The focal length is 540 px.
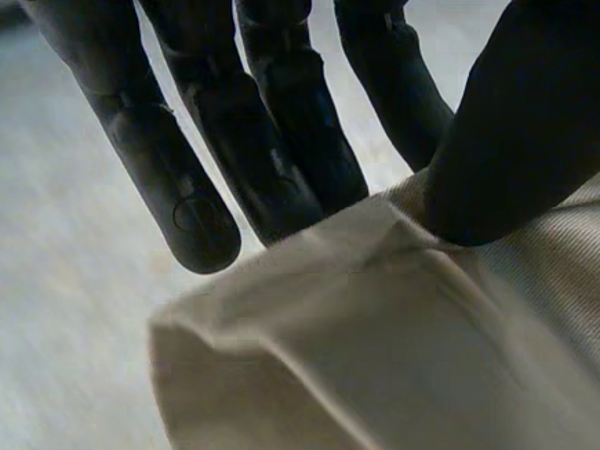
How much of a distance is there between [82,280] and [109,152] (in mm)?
270

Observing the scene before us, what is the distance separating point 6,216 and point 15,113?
0.250m

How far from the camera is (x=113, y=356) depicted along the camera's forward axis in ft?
2.649

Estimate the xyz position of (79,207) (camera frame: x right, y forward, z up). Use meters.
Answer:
(-0.377, 0.970, 0.028)

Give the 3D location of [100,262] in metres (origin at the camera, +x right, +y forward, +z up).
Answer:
(-0.321, 0.903, -0.063)

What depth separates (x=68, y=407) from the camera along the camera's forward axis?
767 mm

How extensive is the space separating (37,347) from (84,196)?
11.01 inches

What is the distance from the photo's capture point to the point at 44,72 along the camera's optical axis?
1.179 metres

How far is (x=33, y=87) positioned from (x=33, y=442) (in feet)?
2.370

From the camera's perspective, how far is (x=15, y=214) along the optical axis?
97.0 cm

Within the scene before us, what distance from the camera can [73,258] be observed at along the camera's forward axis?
0.911 metres

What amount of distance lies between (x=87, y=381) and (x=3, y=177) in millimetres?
447

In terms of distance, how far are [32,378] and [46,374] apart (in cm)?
1.9

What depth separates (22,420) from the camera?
2.497ft

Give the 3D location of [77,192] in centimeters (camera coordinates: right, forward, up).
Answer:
(-38.6, 98.9, 5.5)

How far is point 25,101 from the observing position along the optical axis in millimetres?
1131

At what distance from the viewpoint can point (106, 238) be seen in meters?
0.930

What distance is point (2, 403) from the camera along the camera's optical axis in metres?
0.777
